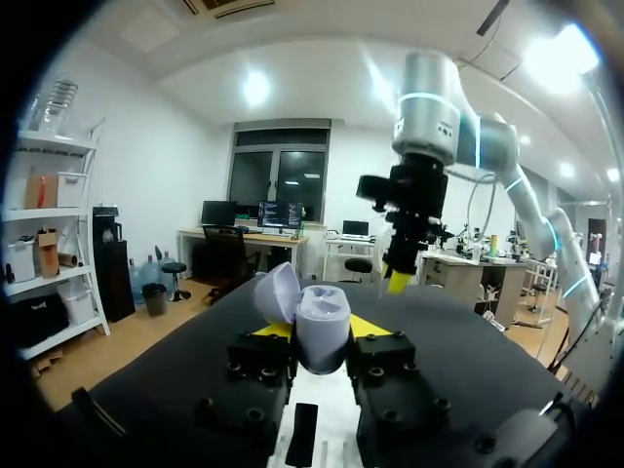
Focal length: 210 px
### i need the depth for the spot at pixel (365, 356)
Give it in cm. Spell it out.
seven centimetres

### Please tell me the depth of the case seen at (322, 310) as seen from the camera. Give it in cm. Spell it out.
nine centimetres

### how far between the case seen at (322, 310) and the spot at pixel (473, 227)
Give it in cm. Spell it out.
three hundred four centimetres

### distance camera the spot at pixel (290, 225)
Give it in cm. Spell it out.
two hundred sixty centimetres

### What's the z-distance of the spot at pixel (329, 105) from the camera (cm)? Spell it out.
two hundred thirty-five centimetres

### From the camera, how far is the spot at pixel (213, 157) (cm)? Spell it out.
two hundred eighty centimetres

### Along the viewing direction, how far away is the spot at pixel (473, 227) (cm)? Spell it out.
two hundred twenty-eight centimetres

